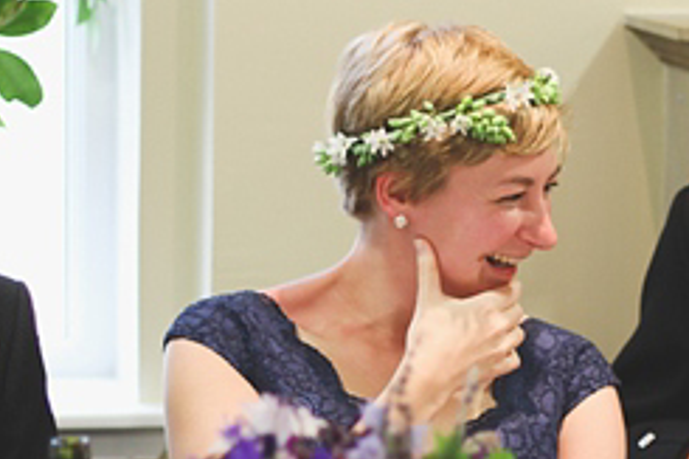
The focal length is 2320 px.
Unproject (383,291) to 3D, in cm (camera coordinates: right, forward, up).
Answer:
(5, 308, -8)

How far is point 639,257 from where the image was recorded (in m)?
4.09

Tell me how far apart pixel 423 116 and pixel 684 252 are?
0.69 metres

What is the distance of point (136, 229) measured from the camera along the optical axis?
4072 millimetres

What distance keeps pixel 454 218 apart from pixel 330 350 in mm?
242

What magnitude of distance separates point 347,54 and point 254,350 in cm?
41

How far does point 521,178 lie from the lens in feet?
9.71

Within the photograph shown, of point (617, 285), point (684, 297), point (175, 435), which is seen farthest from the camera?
point (617, 285)

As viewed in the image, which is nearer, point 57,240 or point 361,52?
point 361,52

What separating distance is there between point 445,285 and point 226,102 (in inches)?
40.3

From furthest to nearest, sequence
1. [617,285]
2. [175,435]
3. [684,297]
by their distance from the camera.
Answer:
[617,285]
[684,297]
[175,435]

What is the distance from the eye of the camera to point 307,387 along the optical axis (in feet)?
9.81

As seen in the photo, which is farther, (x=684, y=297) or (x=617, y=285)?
(x=617, y=285)

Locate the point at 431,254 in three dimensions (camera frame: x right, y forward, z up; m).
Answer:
(0.11, 3.02, -0.03)

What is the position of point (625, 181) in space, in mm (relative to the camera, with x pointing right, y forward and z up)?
(496, 4080, 84)

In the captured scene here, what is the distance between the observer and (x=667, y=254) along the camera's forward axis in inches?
137

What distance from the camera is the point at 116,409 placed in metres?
4.07

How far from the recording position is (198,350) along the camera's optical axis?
2.97 m

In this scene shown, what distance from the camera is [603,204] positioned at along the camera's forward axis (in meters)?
4.08

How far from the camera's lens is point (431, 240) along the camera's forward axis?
3033 mm

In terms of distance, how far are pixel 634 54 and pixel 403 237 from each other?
3.73ft

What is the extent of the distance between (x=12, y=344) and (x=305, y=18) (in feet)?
3.70

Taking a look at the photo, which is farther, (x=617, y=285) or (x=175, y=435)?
(x=617, y=285)
